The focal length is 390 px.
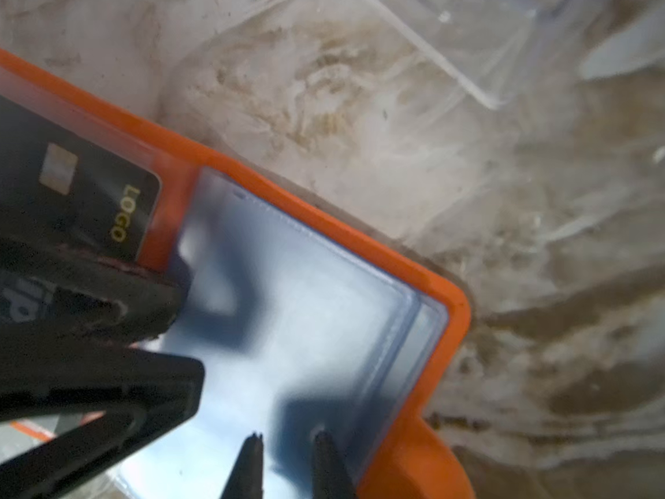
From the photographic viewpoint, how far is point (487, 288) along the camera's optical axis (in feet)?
0.298

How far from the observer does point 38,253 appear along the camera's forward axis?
0.256 feet

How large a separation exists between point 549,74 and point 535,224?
1.13 inches

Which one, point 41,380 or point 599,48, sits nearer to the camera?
point 41,380

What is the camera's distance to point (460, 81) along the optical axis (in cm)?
8.9

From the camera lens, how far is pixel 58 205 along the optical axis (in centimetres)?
9.9

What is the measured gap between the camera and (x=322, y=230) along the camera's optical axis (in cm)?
9.7

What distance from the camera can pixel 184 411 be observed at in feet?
0.274

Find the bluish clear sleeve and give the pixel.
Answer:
[312,311]

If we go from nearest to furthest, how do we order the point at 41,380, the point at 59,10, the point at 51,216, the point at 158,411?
the point at 41,380 → the point at 158,411 → the point at 51,216 → the point at 59,10

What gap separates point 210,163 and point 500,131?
71mm

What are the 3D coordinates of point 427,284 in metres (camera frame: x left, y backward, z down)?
(-0.021, -0.091, 0.007)

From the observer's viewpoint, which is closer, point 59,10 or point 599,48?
point 599,48

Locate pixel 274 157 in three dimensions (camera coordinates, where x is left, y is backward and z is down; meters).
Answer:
(0.016, -0.103, -0.023)

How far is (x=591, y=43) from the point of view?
8.1 cm

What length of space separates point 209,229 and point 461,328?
6.6 centimetres

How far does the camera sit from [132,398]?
72 millimetres
